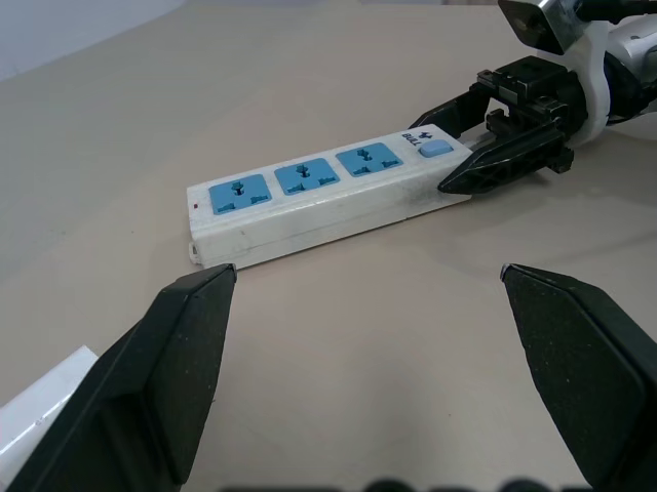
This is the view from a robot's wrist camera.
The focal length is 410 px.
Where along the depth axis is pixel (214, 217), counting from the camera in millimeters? 230 millimetres
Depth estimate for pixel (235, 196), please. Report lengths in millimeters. 243 millimetres
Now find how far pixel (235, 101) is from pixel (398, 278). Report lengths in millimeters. 283 millimetres
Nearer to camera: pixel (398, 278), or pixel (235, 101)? Pixel (398, 278)
